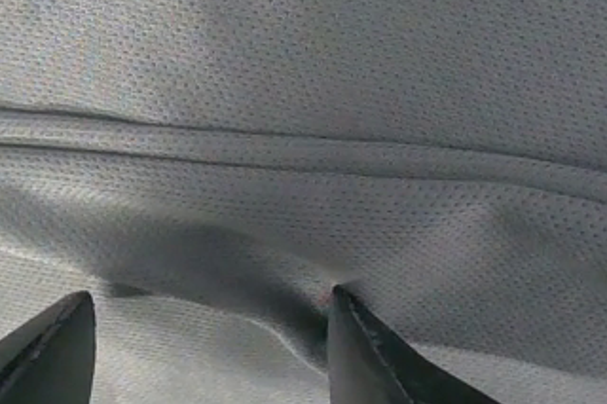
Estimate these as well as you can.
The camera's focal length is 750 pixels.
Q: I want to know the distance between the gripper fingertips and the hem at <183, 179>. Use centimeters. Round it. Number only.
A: 3
